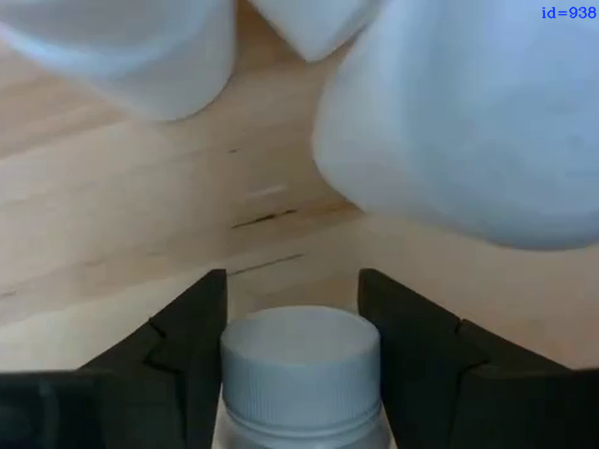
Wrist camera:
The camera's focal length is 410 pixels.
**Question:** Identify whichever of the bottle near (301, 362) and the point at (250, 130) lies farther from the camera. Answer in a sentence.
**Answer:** I think the point at (250, 130).

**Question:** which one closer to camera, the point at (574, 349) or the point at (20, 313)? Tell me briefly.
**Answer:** Should be the point at (20, 313).

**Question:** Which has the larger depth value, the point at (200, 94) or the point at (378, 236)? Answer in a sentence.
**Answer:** That's the point at (378, 236).

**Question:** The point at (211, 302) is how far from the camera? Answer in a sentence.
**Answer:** Its depth is about 0.084m.

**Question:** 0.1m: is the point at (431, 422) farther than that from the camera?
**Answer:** nope

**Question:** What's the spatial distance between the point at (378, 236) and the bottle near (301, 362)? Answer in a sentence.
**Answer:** It comes to 0.052m.

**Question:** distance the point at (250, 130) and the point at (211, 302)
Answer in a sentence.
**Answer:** It comes to 0.050m.

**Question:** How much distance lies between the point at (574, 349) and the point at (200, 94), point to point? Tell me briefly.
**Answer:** approx 0.130m

